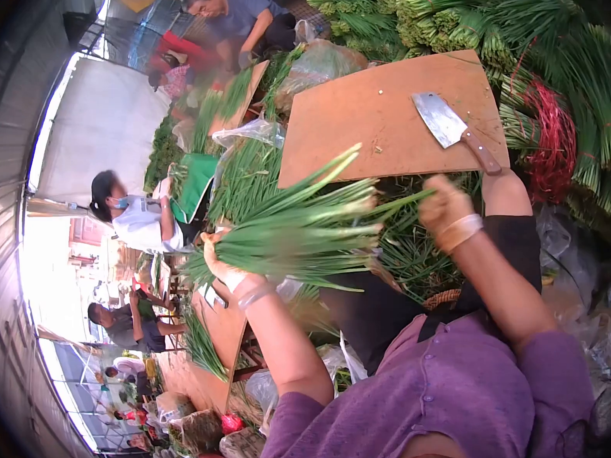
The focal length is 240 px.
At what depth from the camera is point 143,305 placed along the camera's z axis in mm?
1597

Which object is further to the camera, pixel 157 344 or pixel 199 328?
pixel 157 344

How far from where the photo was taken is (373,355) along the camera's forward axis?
1.540 feet

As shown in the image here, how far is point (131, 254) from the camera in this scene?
279.1 cm

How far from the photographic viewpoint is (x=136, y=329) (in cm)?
141.8

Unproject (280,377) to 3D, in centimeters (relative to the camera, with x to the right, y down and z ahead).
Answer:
(-4.3, 23.9, 32.8)

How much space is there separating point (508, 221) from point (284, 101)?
1.09m

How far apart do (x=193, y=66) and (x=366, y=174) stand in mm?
2529

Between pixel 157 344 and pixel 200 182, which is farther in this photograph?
pixel 157 344

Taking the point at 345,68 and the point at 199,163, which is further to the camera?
the point at 199,163

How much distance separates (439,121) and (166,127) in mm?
3176

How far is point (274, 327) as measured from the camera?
1.153ft

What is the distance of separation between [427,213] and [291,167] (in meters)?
0.48

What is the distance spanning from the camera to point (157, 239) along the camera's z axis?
1066mm

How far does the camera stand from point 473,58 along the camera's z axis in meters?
0.40

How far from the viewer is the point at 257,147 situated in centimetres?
101.7

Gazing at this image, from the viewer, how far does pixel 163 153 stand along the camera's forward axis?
2483 millimetres

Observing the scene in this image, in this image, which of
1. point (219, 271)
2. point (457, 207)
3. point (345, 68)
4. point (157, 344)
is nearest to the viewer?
point (457, 207)

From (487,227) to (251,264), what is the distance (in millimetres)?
502

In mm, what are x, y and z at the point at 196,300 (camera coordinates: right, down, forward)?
(-522, 340, 1019)

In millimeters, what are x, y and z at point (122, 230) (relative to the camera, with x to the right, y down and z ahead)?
(-942, 13, 956)

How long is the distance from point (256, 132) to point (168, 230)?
67.5 cm

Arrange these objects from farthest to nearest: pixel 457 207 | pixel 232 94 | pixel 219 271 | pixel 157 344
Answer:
pixel 157 344 > pixel 232 94 > pixel 219 271 > pixel 457 207
